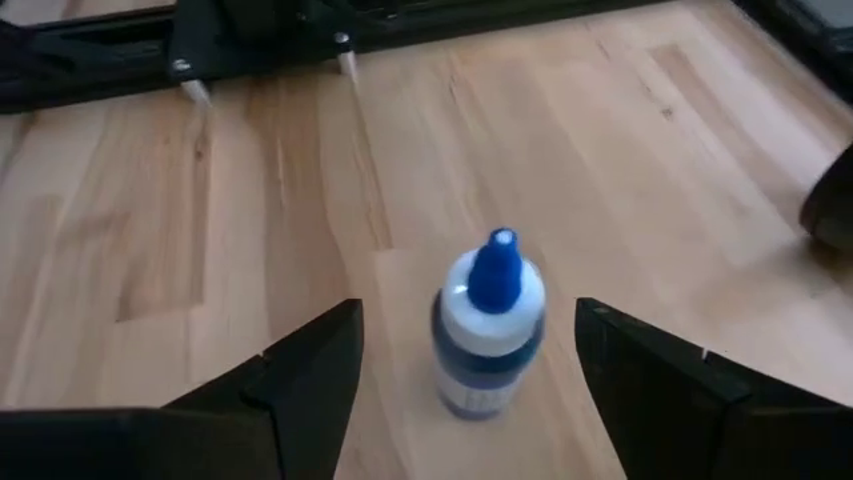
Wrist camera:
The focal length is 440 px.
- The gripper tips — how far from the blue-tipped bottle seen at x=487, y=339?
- 0.9 centimetres.
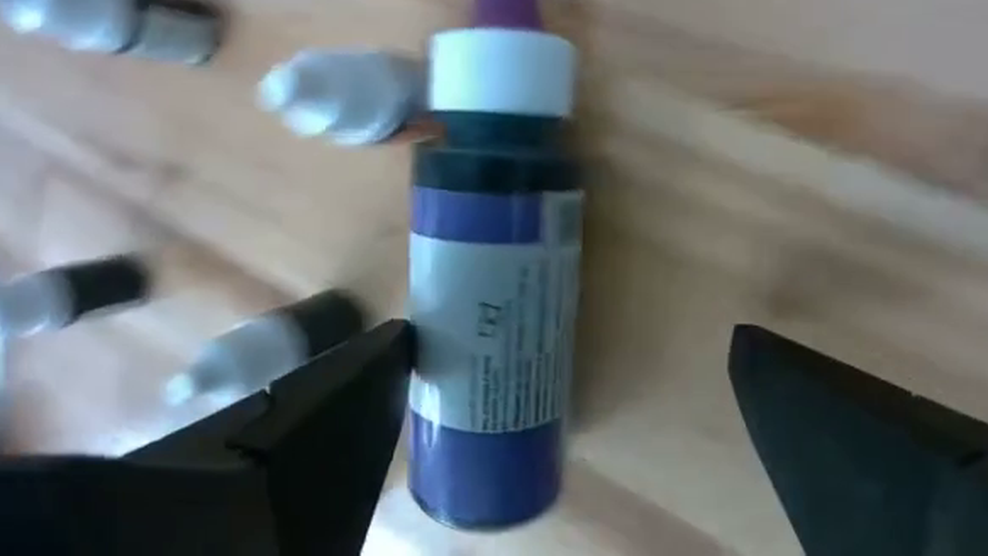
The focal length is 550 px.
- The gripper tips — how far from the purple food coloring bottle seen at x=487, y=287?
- 2.6 centimetres.
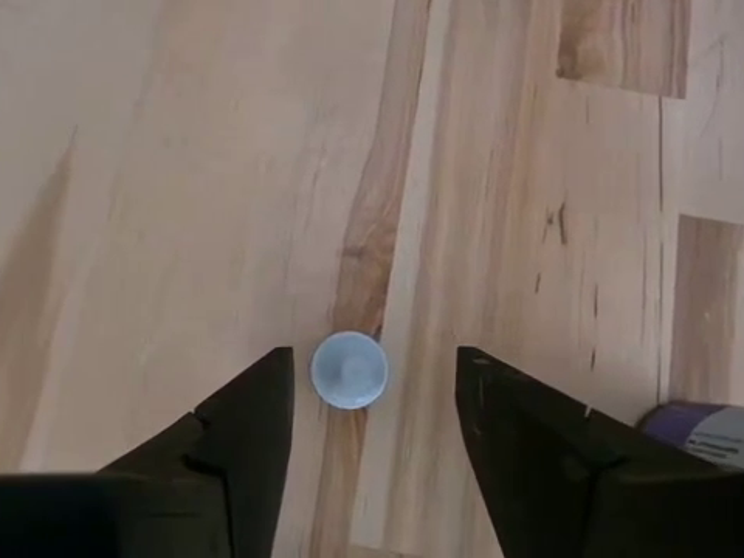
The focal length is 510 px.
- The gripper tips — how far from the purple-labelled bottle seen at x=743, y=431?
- 8.5 centimetres.
